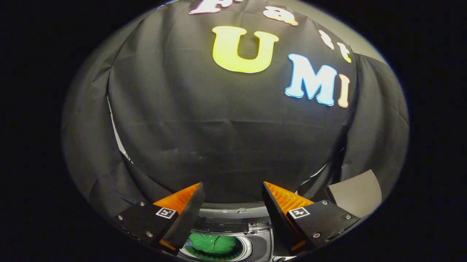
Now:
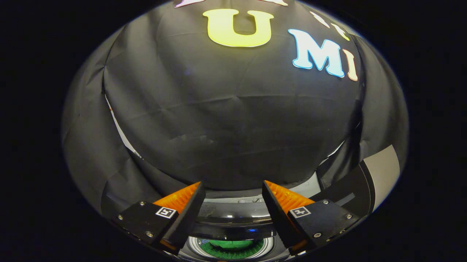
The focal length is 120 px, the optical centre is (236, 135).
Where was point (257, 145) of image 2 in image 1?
[242, 164]
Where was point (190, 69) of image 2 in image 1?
[190, 89]
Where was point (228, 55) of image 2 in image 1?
[227, 80]
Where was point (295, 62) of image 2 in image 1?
[287, 90]
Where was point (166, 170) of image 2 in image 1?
[154, 177]
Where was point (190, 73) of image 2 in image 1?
[191, 93]
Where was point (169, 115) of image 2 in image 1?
[165, 129]
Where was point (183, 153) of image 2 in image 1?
[173, 165]
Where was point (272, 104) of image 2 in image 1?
[260, 129]
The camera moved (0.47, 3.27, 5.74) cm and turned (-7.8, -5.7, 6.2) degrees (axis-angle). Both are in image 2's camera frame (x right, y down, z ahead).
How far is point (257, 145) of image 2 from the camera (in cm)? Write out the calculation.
Same point in image 1: (242, 164)
Lens distortion: too large to triangulate
Depth ≈ 65.3 cm
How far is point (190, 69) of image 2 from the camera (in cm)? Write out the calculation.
Same point in image 1: (190, 89)
Lens distortion: too large to triangulate
Depth ≈ 37.5 cm
